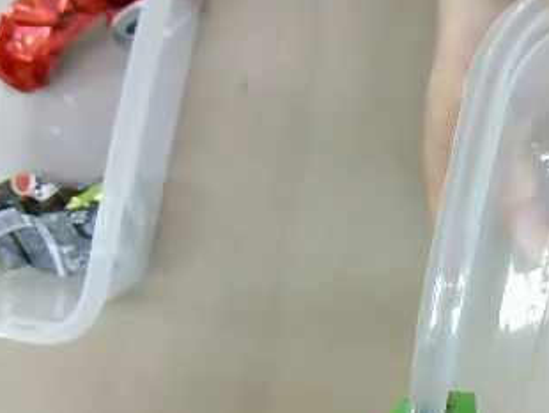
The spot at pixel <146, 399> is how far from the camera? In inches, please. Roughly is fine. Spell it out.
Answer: Fifteen inches.
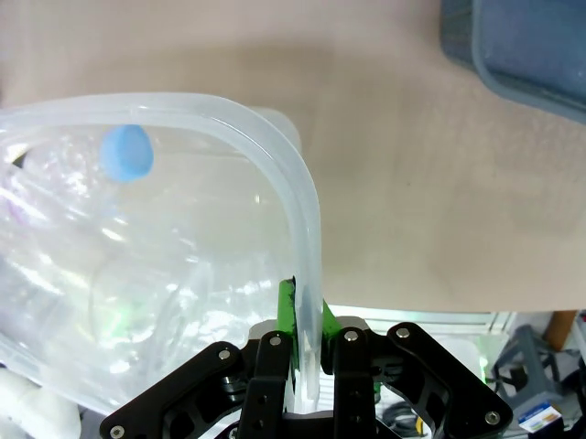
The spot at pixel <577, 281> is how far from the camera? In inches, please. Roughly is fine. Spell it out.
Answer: Twelve inches.
